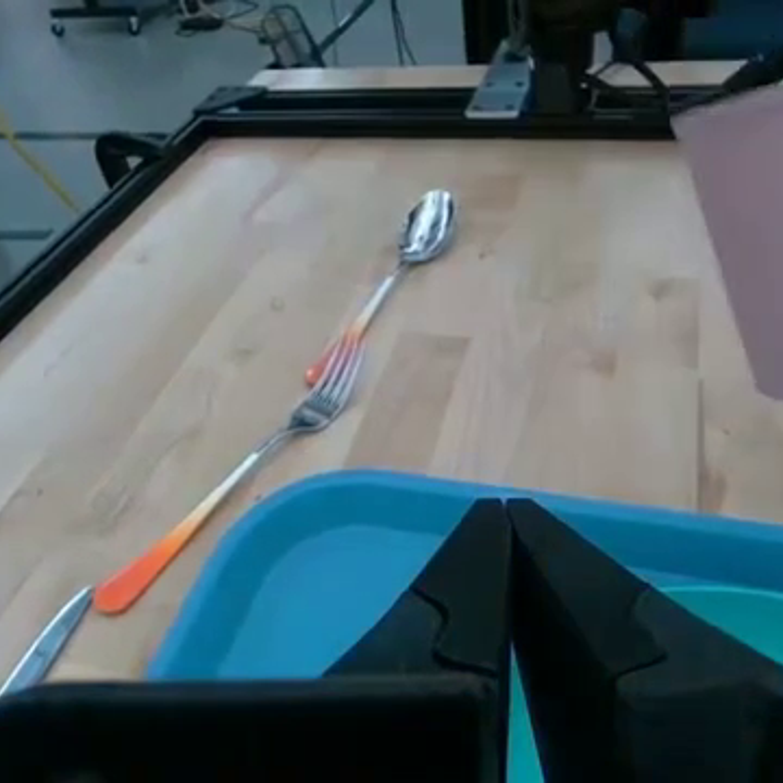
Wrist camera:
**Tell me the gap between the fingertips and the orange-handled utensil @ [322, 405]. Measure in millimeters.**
Roughly 327 mm.

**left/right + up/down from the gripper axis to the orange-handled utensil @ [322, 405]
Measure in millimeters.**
77 mm to the left, 94 mm down.

